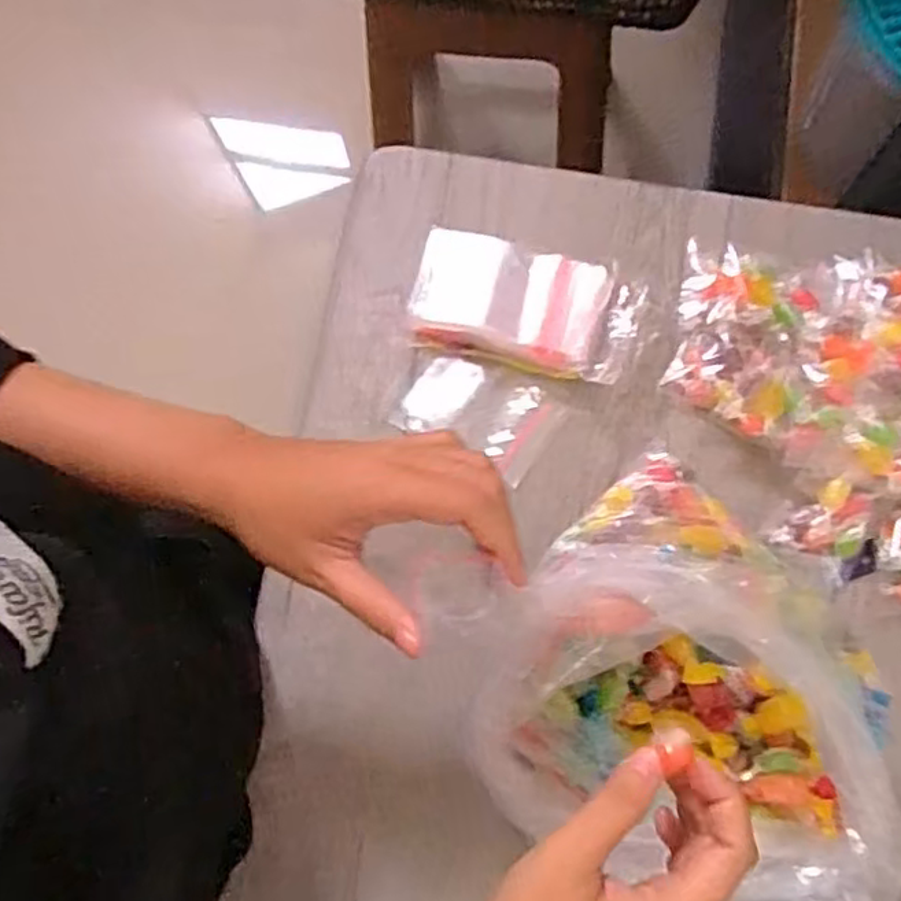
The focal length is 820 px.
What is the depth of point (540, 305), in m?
0.49
